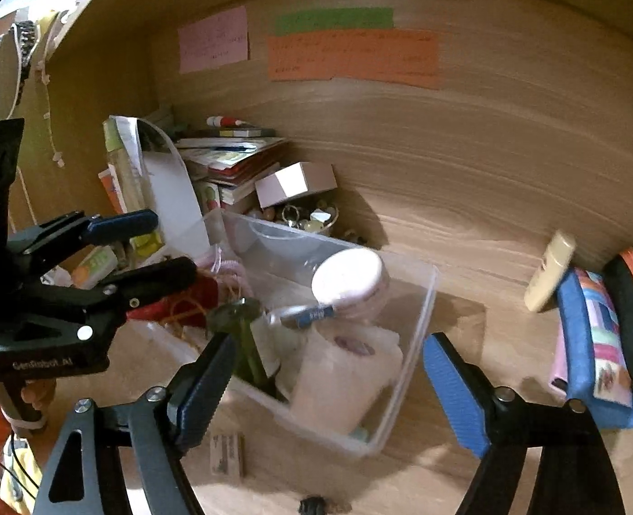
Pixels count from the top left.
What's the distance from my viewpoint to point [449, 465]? Close to 15.3cm.
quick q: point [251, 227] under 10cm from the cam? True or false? False
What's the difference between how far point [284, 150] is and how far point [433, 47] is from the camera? Point [284, 150] is farther by 14.9cm.
